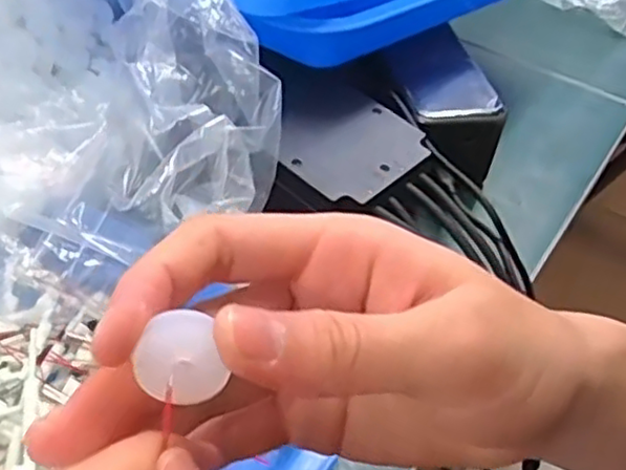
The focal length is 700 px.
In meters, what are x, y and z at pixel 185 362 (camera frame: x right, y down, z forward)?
(-0.027, 0.027, 0.144)

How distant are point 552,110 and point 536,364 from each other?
1.139 feet

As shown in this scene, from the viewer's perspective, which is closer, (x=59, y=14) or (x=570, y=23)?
(x=59, y=14)

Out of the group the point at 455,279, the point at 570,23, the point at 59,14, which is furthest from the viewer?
the point at 570,23

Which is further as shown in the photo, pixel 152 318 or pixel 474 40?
pixel 474 40

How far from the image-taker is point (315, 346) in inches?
5.83

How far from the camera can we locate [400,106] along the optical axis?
0.37m

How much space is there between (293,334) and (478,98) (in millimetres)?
273

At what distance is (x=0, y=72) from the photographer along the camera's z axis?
38.6 centimetres

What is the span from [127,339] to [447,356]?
0.07 metres

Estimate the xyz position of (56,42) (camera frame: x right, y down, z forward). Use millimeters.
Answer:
(-153, -114, 409)

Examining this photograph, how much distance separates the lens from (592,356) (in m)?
0.19

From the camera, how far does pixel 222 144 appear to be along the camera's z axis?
0.29 metres

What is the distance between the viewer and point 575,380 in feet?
0.59

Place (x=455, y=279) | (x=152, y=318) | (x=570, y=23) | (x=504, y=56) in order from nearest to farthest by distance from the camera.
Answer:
(x=152, y=318) → (x=455, y=279) → (x=504, y=56) → (x=570, y=23)

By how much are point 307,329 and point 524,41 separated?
43.6 centimetres

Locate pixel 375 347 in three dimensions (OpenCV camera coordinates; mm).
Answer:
(14, 25, 152)

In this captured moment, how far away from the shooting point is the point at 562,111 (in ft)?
1.57

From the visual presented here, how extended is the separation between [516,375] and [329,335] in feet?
0.15

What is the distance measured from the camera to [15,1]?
0.40 metres

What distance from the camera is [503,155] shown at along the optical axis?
436mm

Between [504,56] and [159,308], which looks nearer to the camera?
[159,308]

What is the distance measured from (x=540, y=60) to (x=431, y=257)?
382mm
